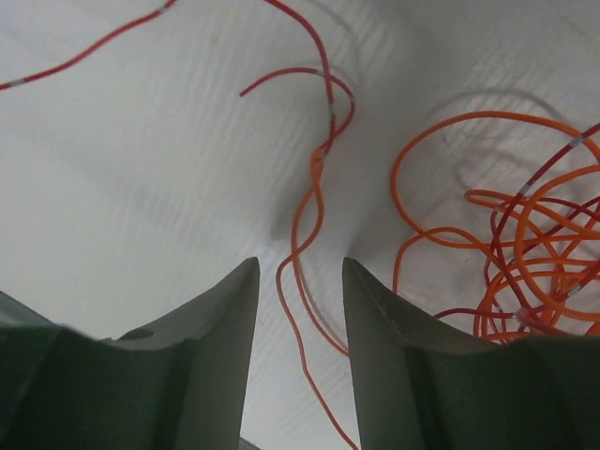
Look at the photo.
does the camera sit more than 30 cm from the surface at [77, 97]
(yes/no)
No
Estimate how far from the lens the surface at [187, 341] is. (Unit: cm) Round it.
Approx. 7 cm
From this vantage point, how far off is the surface at [497, 252], in cm? Round it.
Approx. 14 cm
